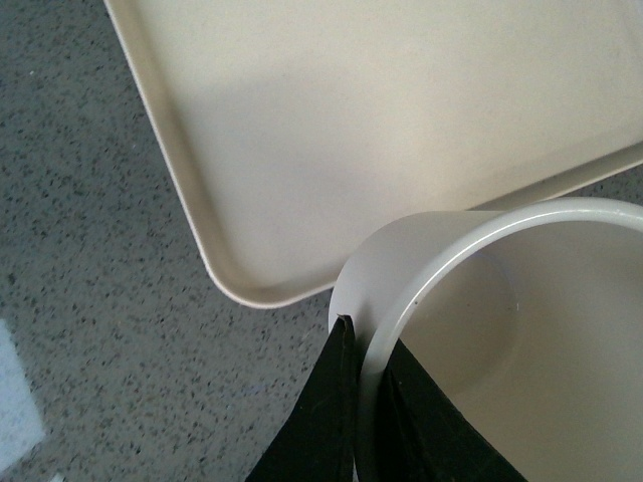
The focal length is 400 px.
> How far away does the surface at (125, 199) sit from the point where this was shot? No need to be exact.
About 22 cm
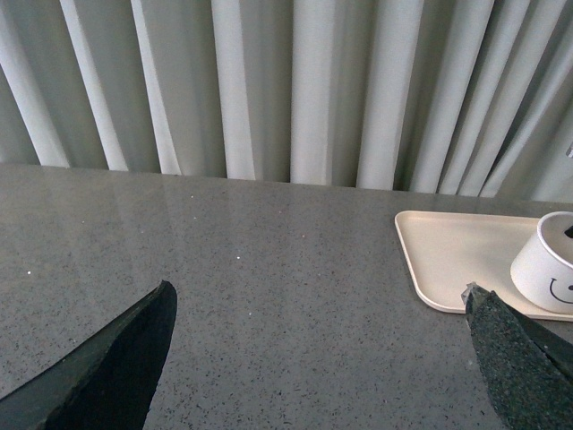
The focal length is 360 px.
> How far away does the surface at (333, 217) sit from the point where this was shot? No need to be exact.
About 60 cm
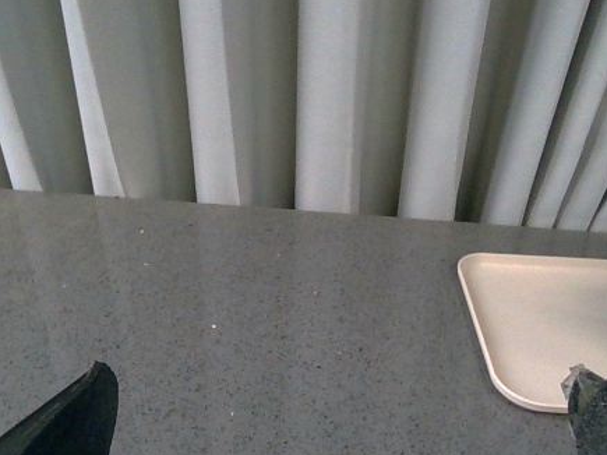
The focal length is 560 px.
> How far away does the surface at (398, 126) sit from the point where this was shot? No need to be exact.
About 68 cm
